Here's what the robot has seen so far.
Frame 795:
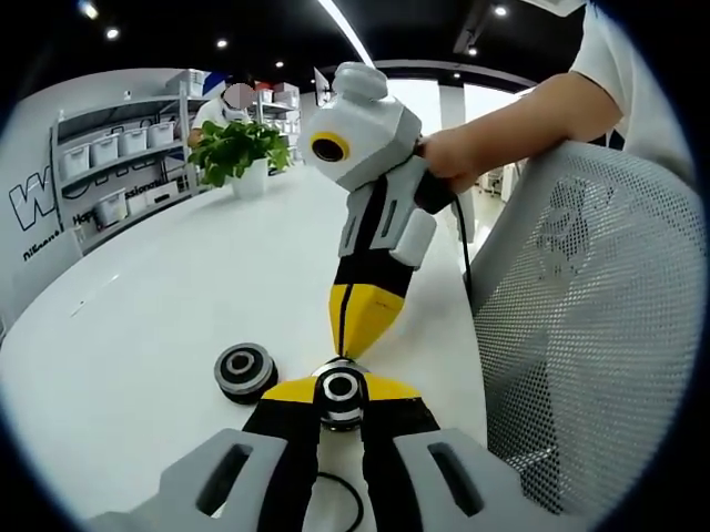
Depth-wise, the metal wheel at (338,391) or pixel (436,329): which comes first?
the metal wheel at (338,391)

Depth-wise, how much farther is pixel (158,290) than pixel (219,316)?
1.6 in

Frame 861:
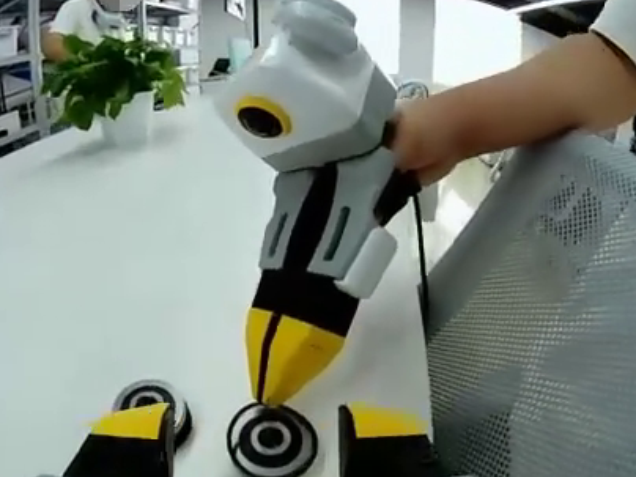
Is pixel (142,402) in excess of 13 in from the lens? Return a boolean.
false

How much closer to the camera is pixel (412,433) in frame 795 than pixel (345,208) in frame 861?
3.8 in

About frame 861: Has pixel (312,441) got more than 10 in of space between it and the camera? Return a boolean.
false

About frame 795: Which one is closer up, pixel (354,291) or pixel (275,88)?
pixel (354,291)

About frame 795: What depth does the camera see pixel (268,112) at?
132.5 in

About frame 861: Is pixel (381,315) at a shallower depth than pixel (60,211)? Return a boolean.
true

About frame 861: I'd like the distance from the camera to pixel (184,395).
6.8 in

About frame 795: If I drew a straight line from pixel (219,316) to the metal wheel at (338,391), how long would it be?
5.9 in

